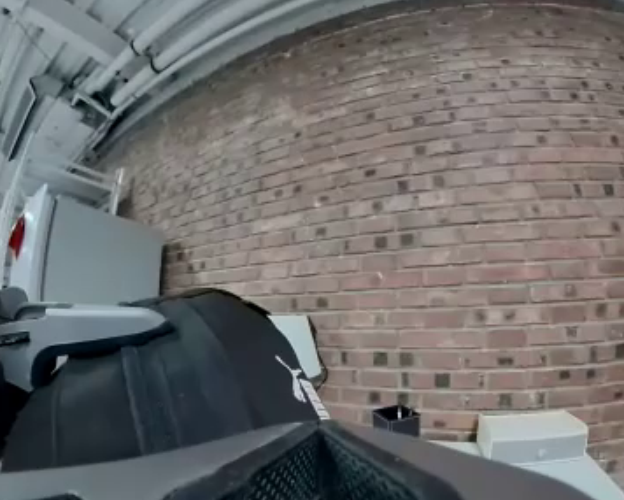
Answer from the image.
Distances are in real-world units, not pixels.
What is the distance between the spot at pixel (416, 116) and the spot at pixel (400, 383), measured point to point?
0.877 m.
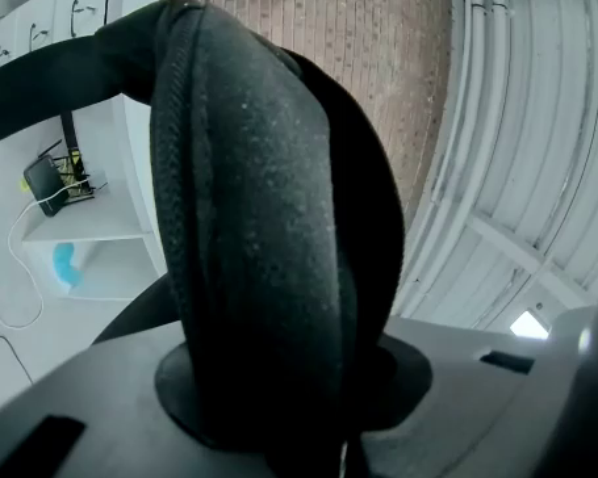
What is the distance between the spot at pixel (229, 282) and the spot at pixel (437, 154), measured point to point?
1.944 m.
